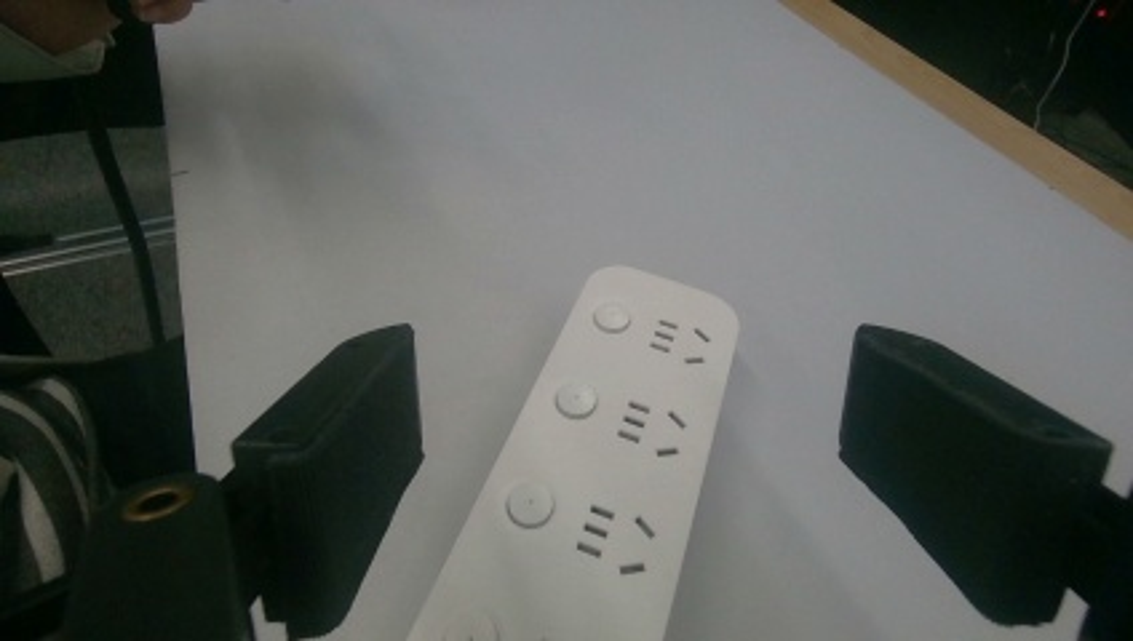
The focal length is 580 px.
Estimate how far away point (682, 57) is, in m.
0.46
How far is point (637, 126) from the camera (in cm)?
39.0
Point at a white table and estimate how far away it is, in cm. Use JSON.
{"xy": [562, 148], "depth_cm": 36.6}
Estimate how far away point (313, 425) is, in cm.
6.7
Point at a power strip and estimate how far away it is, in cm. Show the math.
Pixel: (589, 468)
Opposite edges: (508, 441), (687, 531)
Apparent size = √((687 - 508)² + (531 - 441)²) = 200 px
Actual size ≈ 6.6 cm
Depth = focal length × actual size / apparent size = 580 × 6.6 / 200 = 19.1 cm
